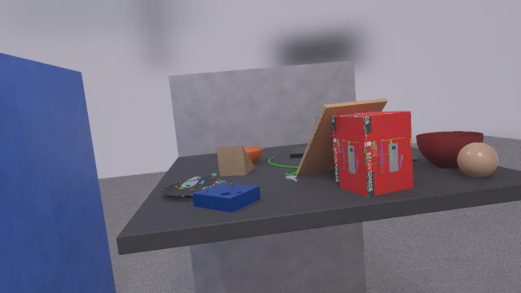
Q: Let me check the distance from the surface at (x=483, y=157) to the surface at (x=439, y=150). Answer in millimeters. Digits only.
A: 100
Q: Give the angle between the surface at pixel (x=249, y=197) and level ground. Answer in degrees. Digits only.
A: 90
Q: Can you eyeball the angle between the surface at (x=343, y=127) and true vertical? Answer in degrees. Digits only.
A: 0
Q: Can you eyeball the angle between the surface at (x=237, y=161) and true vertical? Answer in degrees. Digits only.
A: 0
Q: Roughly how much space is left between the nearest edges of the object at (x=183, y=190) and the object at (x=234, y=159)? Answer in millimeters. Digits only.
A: 75
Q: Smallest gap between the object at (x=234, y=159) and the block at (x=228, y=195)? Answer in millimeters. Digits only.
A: 174
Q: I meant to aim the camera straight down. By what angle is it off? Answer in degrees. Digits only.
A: 82
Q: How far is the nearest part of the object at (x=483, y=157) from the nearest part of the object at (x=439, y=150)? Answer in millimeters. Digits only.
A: 14
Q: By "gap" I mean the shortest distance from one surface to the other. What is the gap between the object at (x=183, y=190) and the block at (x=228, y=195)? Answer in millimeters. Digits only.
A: 11
